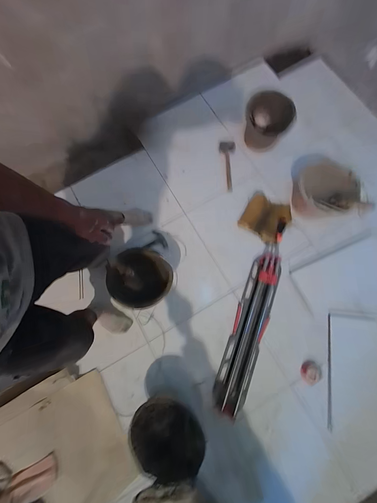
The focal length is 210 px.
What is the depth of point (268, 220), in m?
1.09
